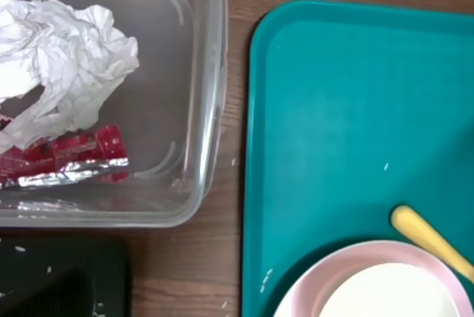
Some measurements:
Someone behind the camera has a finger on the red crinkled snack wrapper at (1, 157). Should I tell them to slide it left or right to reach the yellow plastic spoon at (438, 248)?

right

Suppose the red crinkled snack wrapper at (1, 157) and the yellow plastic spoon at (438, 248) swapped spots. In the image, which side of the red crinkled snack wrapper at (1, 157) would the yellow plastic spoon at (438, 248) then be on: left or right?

left

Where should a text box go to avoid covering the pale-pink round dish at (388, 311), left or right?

left

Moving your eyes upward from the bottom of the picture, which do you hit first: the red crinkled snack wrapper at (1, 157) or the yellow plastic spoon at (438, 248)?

the yellow plastic spoon

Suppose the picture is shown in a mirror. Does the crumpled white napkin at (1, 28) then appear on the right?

yes

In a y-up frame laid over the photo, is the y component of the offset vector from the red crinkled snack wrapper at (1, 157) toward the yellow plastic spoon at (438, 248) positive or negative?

negative

